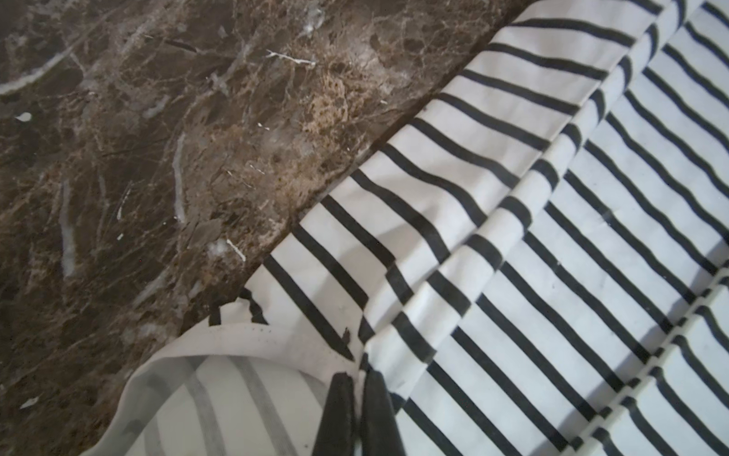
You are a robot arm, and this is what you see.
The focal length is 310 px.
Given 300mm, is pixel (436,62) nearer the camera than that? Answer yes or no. Yes
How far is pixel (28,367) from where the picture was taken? Approximately 131mm
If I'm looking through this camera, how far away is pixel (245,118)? Approximately 147mm
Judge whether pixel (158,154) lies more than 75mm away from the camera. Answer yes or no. Yes
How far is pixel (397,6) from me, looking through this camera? Approximately 159mm
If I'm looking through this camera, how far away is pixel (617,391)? Approximately 134mm
